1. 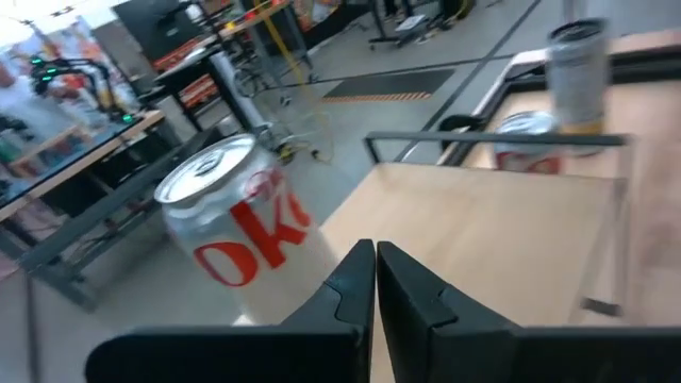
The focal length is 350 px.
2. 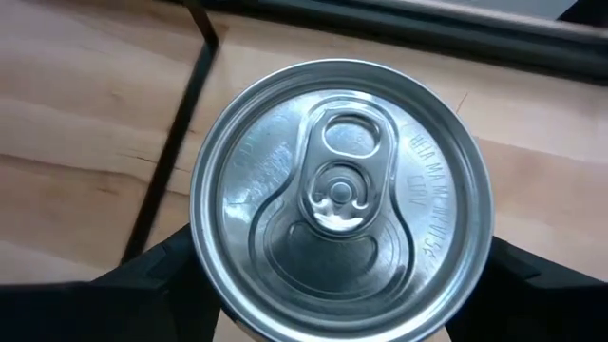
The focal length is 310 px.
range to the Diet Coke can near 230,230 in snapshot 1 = 6.0 inches.
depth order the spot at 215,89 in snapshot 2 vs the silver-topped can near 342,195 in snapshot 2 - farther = The spot at 215,89 in snapshot 2.
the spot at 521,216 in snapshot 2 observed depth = 7.0 inches.
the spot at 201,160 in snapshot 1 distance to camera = 7.0 inches.
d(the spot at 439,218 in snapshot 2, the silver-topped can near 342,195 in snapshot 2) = 0.8 inches.
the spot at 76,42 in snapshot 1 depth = 133.6 inches.
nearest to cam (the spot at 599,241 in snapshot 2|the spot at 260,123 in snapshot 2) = The spot at 260,123 in snapshot 2.
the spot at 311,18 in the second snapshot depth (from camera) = 8.1 inches.
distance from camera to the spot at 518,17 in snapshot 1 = 127.1 inches.
